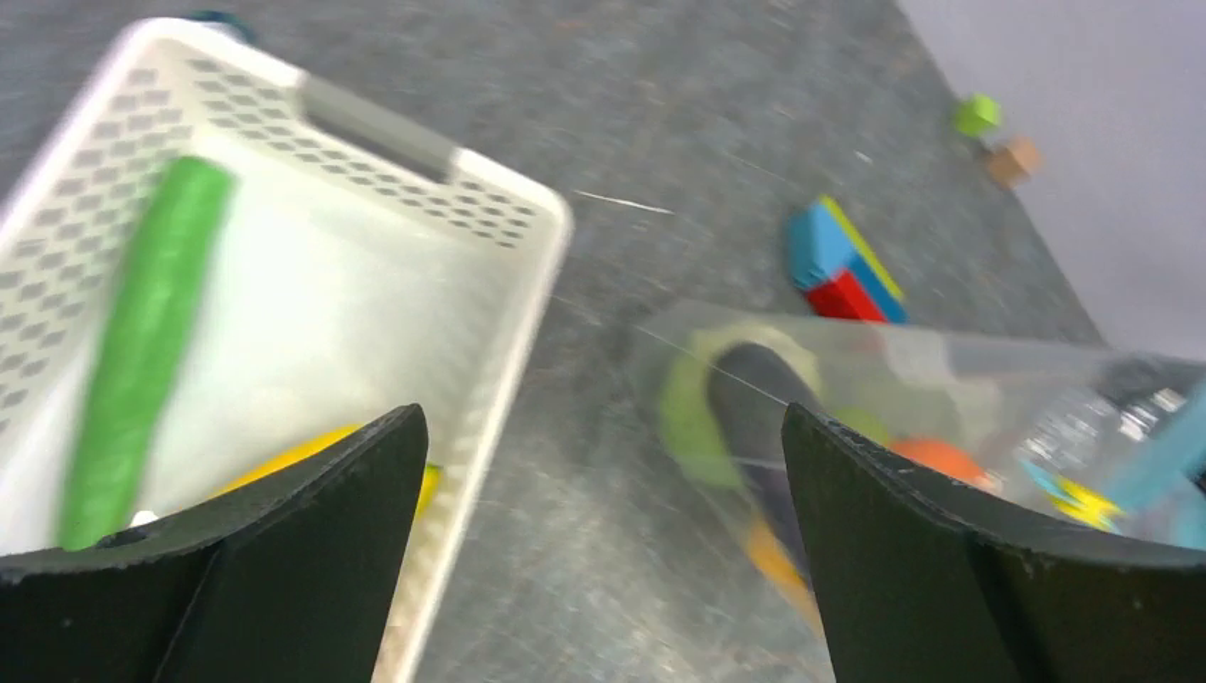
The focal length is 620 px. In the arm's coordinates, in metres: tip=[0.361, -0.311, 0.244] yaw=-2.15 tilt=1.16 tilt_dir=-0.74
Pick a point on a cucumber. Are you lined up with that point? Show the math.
Cucumber: at (144, 342)
Going straight down, the gripper lands at: (479, 466)
Offset right in the image ≈ -0.167 m
Offset up in the image ≈ 0.056 m
Image right, in the arm's axes = (cos(yaw), sin(yaw)) = (cos(-2.15), sin(-2.15)) = (-0.547, -0.837)
Image up, in the arm's axes = (-sin(yaw), cos(yaw)) = (0.837, -0.547)
Move = offset right × image right + offset up × image up = -0.167 × (-0.547, -0.837) + 0.056 × (0.837, -0.547) = (0.138, 0.109) m
Goal = tip + move = (0.361, -0.311) + (0.138, 0.109) = (0.499, -0.202) m
Length of the move = √(0.138² + 0.109²) = 0.176 m
Lined up (within 0.02 m)? 0.176 ≥ 0.02, so no
